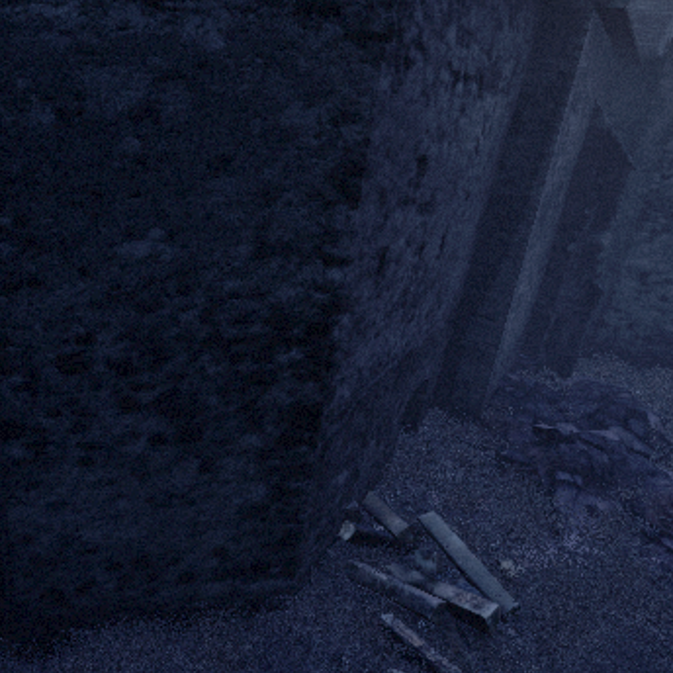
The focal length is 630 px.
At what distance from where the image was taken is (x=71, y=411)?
190 inches

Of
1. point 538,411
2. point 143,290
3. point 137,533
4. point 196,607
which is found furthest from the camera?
point 538,411

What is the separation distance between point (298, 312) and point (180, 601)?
3179 millimetres

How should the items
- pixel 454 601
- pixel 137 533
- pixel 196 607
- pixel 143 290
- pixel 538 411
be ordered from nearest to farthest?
pixel 143 290, pixel 137 533, pixel 196 607, pixel 454 601, pixel 538 411

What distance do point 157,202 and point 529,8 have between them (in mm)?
6683

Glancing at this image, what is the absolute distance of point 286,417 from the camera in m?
5.74

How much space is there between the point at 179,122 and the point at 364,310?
258 cm

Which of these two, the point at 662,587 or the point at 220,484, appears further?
the point at 662,587

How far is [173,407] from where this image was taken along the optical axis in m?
5.21

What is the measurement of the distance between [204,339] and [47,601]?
2.91 metres

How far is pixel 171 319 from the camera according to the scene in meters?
4.92

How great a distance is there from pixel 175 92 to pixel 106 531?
374 cm

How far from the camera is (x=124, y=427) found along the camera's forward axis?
507 centimetres

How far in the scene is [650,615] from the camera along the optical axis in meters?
7.67

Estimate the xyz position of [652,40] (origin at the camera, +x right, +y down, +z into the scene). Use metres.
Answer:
(6.62, -6.35, 15.26)

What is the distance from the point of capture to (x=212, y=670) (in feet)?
18.0

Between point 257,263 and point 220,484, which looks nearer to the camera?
point 257,263

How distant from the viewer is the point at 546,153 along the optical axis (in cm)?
1032

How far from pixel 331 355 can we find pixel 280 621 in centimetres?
303

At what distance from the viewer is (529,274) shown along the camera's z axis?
12173mm

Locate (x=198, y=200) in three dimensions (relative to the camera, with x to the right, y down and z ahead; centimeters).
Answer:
(-107, -102, 469)

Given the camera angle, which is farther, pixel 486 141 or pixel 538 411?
pixel 538 411

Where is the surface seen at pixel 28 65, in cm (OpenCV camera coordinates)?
(-202, -176, 390)
